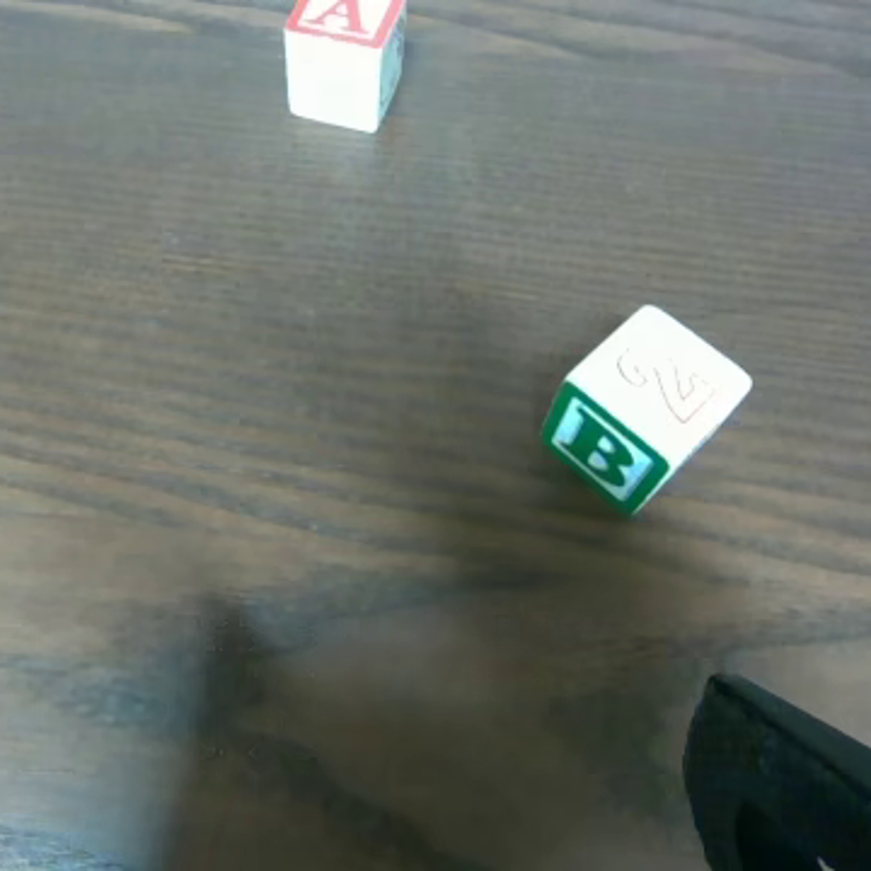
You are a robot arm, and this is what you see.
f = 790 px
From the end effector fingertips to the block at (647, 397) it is 113 millimetres.
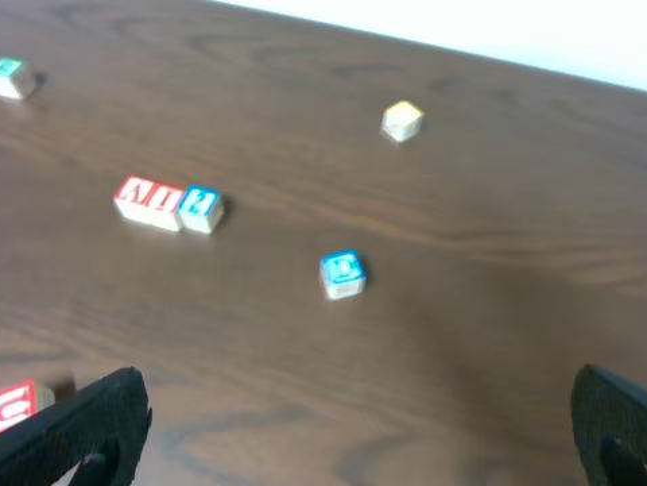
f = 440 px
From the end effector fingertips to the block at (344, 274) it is 291 millimetres.
